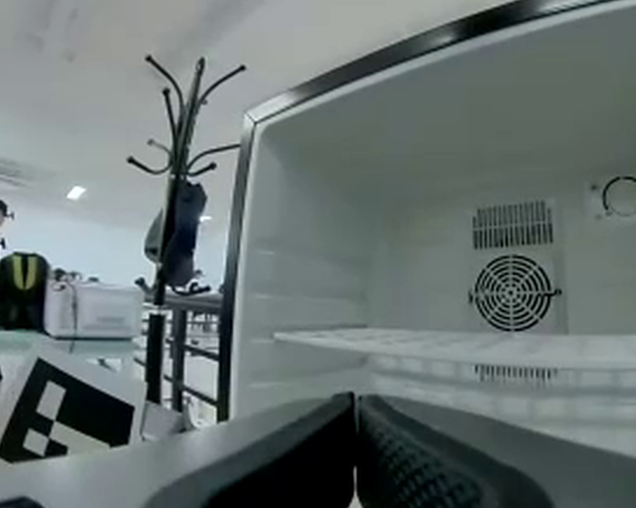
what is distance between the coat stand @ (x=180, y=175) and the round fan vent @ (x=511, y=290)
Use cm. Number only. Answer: 93.4
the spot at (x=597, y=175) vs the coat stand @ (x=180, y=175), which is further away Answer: coat stand @ (x=180, y=175)
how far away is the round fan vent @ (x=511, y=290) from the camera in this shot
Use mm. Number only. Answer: 342
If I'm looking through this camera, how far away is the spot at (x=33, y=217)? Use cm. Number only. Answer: 429.8
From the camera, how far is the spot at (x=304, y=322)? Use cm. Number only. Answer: 37.7
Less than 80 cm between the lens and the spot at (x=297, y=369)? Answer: Yep.
